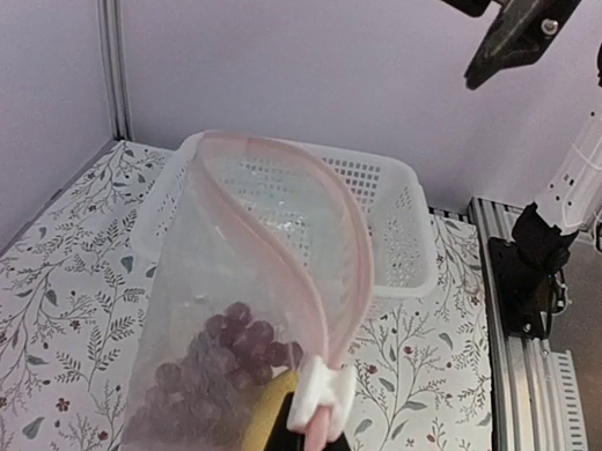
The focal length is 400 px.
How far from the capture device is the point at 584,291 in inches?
22.09

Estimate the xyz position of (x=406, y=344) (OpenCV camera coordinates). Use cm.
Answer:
(13.2, 15.0, 47.0)

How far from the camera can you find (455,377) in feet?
1.437

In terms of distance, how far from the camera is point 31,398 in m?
0.345

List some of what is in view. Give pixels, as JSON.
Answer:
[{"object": "stiffer zipper strip", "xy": [346, 237]}]

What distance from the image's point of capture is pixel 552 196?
17.08 inches

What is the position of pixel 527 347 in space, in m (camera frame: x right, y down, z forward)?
(0.316, 0.175, 0.474)

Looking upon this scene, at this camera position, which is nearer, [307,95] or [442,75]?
[442,75]

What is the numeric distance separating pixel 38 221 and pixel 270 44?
48.0cm

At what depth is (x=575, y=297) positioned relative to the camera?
54.9cm

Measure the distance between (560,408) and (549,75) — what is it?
1.703 ft

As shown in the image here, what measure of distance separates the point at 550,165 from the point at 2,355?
0.926 metres

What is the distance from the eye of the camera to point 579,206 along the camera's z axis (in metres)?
0.410

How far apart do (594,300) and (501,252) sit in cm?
20.4

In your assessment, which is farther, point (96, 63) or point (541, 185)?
point (541, 185)

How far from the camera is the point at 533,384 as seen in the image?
43.0cm

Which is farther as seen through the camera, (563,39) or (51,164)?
(51,164)

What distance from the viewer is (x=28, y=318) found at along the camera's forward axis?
417mm
